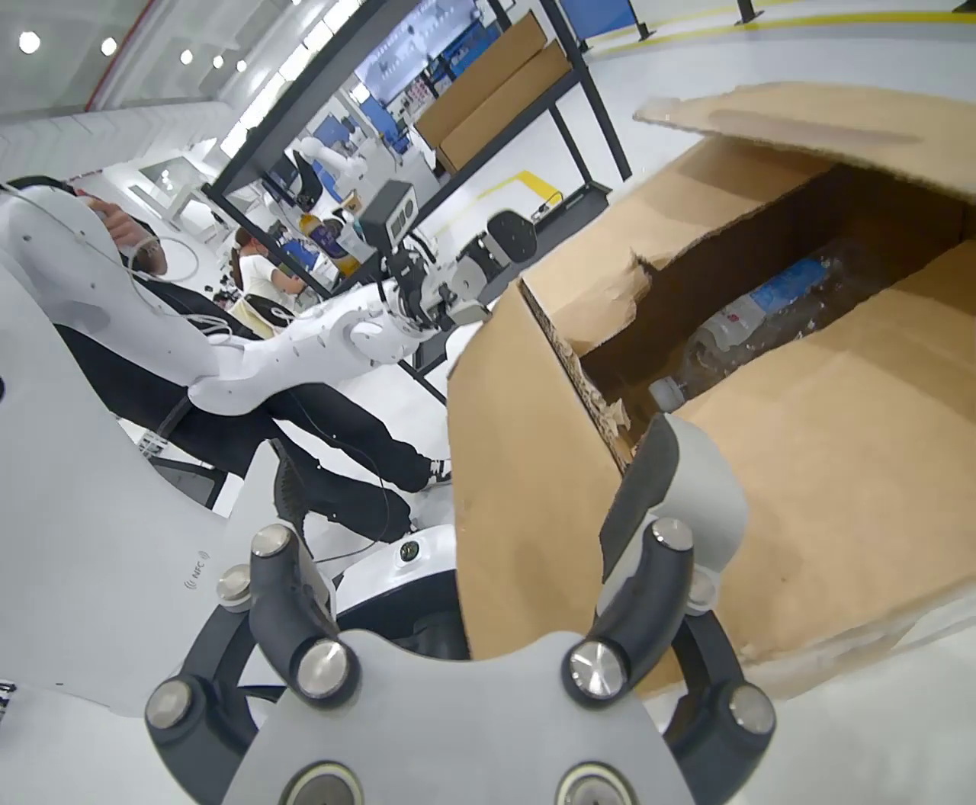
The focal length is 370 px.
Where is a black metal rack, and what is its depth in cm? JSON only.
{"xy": [374, 17], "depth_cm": 63.8}
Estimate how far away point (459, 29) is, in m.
2.765
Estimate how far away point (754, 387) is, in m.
0.164
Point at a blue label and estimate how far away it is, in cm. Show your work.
Location: (788, 286)
Edges: (759, 305), (821, 265)
Size in the image = sqrt((821 - 759)^2 + (305 - 265)^2) = 74 px
Physical size ≈ 5.2 cm
Distance = focal length * physical size / size in the image = 370 * 5.2 / 74 = 26.0 cm
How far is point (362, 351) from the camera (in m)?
0.529
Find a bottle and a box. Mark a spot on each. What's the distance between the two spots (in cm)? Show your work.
Bottle: pixel (828, 283), depth ≈ 26.1 cm
Box: pixel (523, 40), depth ≈ 68.8 cm
Offset across the image ≈ 64.8 cm
Depth offset = 68.8 - 26.1 = 42.7 cm
Distance = sqrt(offset across the image^2 + depth offset^2) = sqrt(64.8^2 + 42.7^2) = 77.6 cm
